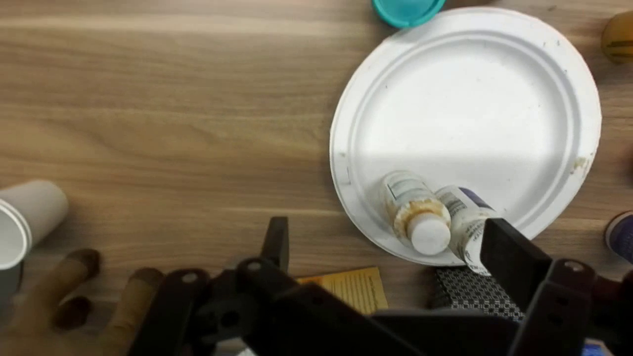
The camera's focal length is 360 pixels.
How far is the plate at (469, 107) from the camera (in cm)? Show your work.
Actual span ≈ 21.7 cm
Opposite edges: (333, 182), (595, 85)
Span in pixels = sqrt((595 - 333)^2 + (182 - 85)^2) = 279 px
Depth = focal length * actual span / span in pixels = 360 * 21.7 / 279 = 28.0 cm
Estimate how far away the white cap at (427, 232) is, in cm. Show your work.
Actual span ≈ 3.0 cm
Opposite edges: (418, 215), (439, 252)
Span in pixels = sqrt((439 - 418)^2 + (252 - 215)^2) = 43 px
Depth = focal length * actual span / span in pixels = 360 * 3.0 / 43 = 25.1 cm
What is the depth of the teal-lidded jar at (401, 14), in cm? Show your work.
Actual span ≈ 3.8 cm
Opposite edges: (378, 14), (435, 14)
Span in pixels = 435 - 378 = 57 px
Depth = focal length * actual span / span in pixels = 360 * 3.8 / 57 = 24.0 cm
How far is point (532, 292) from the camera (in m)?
0.125
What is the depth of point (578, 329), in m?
0.082
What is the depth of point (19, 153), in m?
0.334
